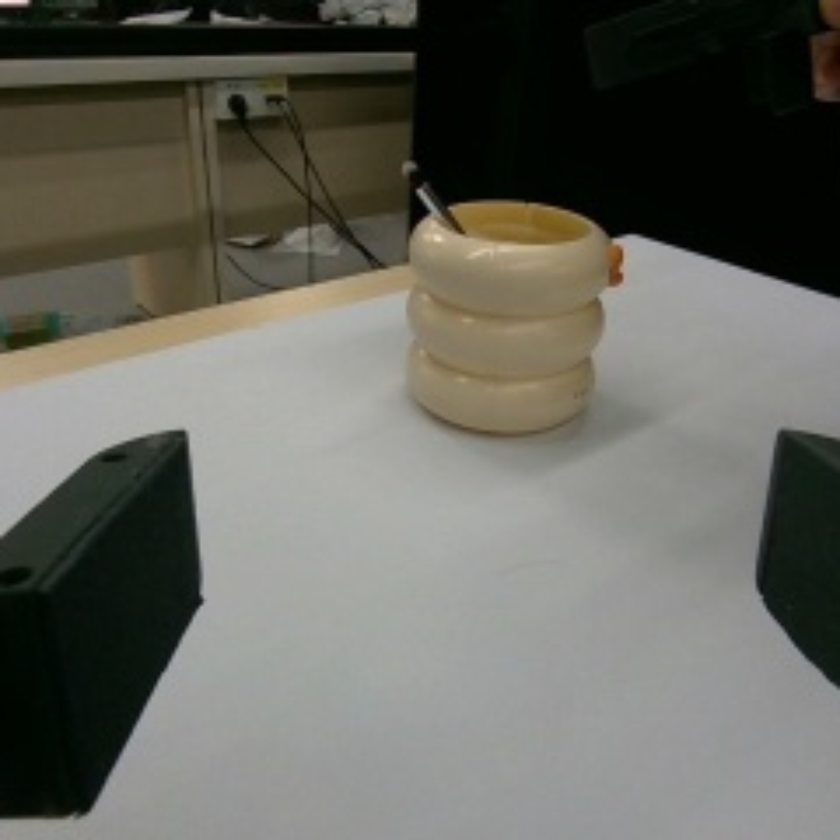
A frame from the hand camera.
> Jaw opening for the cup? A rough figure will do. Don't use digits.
Ten centimetres.
